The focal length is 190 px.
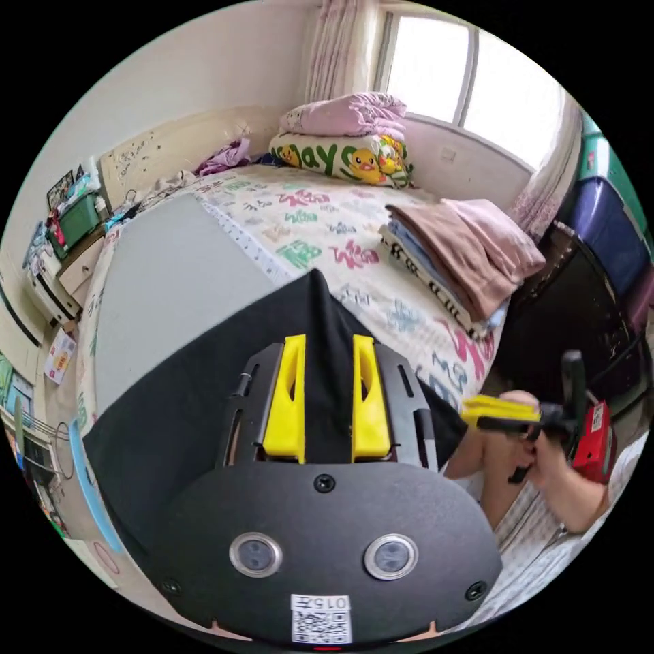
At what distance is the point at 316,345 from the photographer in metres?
0.266

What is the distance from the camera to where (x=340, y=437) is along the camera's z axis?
0.682 ft

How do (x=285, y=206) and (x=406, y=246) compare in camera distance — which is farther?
(x=285, y=206)

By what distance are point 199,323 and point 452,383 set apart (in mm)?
450

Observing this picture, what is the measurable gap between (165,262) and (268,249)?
29.5 centimetres

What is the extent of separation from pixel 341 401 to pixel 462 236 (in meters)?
0.518

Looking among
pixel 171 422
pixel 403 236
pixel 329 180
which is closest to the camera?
pixel 171 422

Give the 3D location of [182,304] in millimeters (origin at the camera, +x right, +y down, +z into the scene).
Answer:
(-290, -56, 309)

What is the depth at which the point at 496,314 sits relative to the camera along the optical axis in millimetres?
342

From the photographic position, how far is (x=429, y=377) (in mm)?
286

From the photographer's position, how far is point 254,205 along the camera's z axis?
23.16 inches

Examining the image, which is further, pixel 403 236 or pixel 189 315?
pixel 403 236

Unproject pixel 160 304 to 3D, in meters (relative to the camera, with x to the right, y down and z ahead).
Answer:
(-0.353, -0.059, 0.304)

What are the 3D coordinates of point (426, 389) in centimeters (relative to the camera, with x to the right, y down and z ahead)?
(15.1, 8.7, 26.6)

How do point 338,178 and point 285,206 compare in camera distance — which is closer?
point 285,206

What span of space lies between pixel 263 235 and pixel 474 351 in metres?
0.581

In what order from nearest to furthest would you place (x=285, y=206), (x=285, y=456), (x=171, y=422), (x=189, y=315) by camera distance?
(x=285, y=456) → (x=171, y=422) → (x=189, y=315) → (x=285, y=206)

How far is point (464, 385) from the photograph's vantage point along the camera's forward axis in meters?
0.283

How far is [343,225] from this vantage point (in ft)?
1.712

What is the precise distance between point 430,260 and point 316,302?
31.0 cm

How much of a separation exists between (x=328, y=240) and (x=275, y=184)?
64.1 cm

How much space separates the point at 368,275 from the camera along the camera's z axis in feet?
1.322

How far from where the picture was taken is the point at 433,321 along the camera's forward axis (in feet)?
1.158
